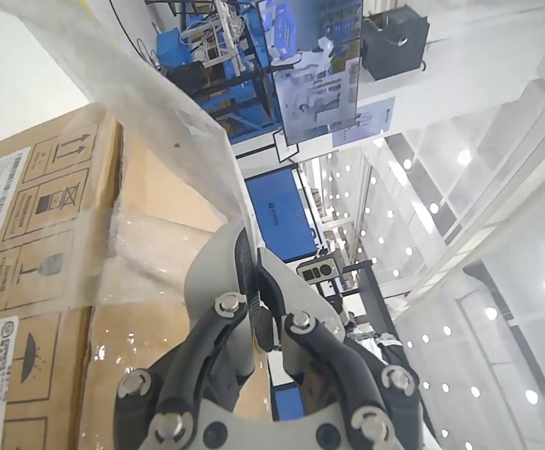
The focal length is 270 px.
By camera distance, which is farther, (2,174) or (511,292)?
(511,292)

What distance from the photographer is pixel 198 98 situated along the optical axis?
2.723m

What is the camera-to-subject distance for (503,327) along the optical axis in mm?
3964

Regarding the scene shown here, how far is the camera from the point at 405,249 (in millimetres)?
5564

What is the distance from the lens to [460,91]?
3.644m

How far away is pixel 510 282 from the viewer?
4097 millimetres

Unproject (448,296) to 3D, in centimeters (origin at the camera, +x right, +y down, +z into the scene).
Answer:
(345.8, 139.6, 500.1)

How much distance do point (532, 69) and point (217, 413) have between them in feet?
18.001

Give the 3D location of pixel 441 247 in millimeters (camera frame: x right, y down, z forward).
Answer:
(3119, 417, 4801)

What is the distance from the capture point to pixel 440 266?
15.383ft

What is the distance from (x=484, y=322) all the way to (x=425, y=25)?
14.885 feet

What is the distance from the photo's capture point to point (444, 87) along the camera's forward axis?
11.761 feet

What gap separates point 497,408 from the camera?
3.816 metres

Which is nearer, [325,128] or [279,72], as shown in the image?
[279,72]

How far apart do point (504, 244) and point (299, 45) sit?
4550 mm

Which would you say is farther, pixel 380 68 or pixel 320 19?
pixel 380 68

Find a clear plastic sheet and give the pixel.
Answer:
(166,112)

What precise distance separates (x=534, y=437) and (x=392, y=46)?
5.765 metres
